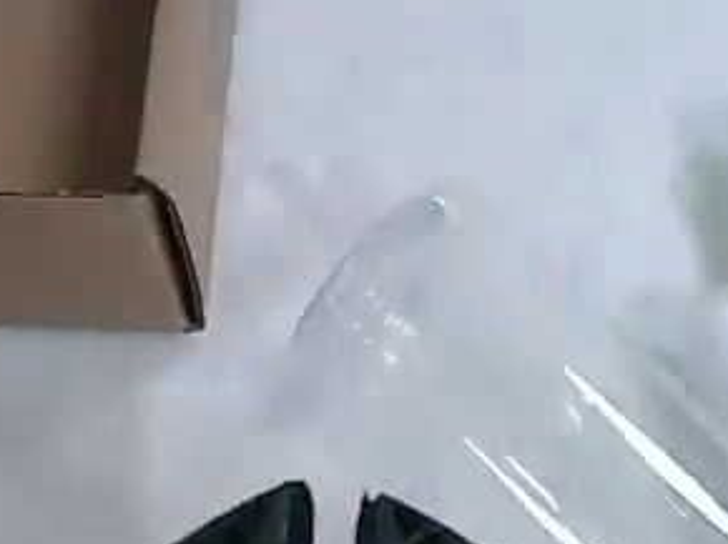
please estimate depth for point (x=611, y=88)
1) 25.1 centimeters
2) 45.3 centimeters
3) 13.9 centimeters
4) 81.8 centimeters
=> 1
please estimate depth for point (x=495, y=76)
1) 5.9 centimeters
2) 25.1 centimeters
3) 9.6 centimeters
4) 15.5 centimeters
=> 2
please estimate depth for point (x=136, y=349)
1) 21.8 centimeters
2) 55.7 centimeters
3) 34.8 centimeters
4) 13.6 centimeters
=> 1
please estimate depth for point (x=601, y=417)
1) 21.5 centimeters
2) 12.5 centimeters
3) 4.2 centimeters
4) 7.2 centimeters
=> 1
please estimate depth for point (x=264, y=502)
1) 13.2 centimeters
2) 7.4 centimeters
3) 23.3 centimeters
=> 1
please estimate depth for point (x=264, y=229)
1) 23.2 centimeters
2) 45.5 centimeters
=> 1
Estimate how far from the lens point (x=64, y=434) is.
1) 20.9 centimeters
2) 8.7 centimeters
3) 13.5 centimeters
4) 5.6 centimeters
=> 1
